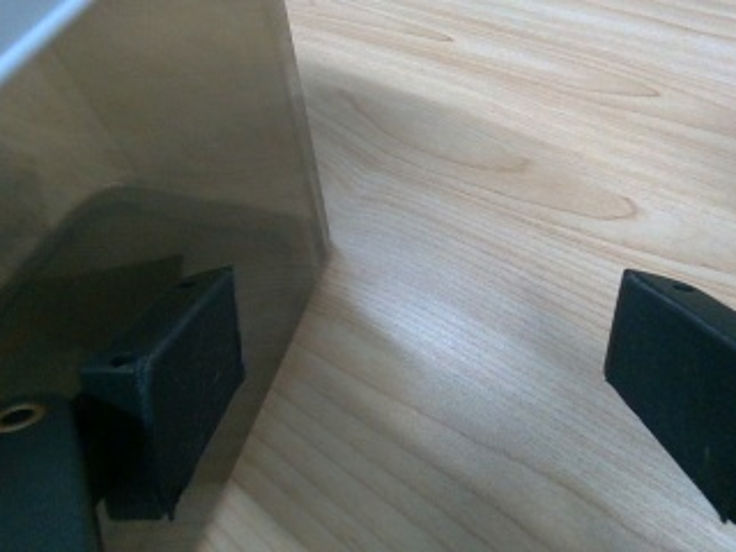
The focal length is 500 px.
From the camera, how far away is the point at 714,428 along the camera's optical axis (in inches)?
2.86

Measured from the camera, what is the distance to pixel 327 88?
9.38 inches

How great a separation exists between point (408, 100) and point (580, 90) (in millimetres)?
74

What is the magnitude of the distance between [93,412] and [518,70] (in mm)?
219

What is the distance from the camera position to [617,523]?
0.12 metres

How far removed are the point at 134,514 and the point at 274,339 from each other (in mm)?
96

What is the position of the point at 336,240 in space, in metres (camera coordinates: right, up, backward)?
(-0.011, 0.013, -0.185)

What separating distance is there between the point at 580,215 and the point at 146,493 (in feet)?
0.52

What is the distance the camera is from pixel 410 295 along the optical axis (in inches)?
6.58

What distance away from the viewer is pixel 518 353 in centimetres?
15.0

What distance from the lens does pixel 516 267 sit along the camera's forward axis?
0.546 feet

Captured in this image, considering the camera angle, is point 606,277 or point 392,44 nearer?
point 606,277

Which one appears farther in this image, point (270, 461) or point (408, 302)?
point (408, 302)

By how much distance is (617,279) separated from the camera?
15.8 centimetres

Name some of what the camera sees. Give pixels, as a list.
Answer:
- glossy container wall (116,173)

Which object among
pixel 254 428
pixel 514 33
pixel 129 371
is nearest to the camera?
pixel 129 371

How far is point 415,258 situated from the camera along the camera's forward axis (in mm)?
175

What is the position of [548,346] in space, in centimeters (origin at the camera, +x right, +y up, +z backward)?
(5.4, -2.1, -14.9)
